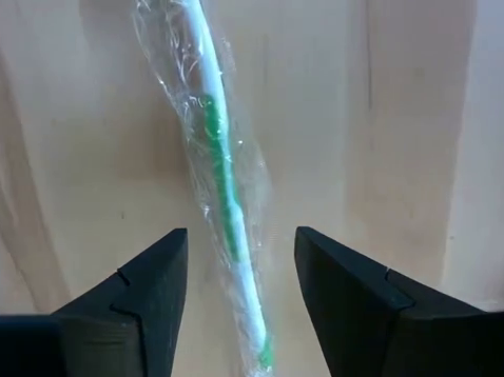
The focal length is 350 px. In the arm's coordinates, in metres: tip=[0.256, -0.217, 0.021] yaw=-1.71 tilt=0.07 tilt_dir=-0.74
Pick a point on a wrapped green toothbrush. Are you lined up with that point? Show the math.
Wrapped green toothbrush: pixel (220, 179)
Spot straight below the gripper: (242, 217)
Error right in the picture: about -0.008 m
Error up in the picture: about 0.015 m
Picture right, in the arm's axes = (cos(yaw), sin(yaw)) = (cos(-1.71), sin(-1.71)) = (-0.139, -0.990)
Picture up, in the arm's axes = (-sin(yaw), cos(yaw)) = (0.990, -0.139)
Move = error right * picture right + error up * picture up = -0.008 * (-0.139, -0.990) + 0.015 * (0.990, -0.139) = (0.016, 0.006) m
New position = tip + move = (0.256, -0.217) + (0.016, 0.006) = (0.272, -0.211) m
Length of the move = sqrt(0.016^2 + 0.006^2) = 0.017 m
Lined up (within 0.02 m)? 0.017 < 0.02, so yes
